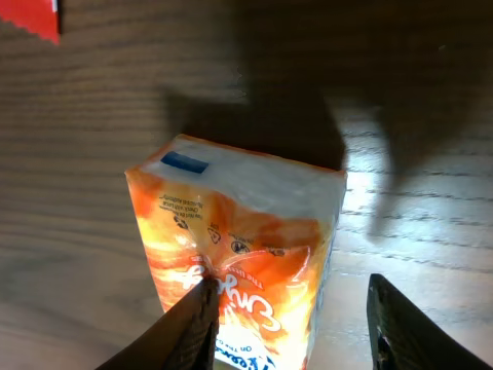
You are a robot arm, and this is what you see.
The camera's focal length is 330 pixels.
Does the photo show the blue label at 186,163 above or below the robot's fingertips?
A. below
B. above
B. above
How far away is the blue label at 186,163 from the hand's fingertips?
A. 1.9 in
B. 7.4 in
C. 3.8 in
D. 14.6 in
A. 1.9 in
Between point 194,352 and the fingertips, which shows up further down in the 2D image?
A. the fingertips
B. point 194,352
B. point 194,352
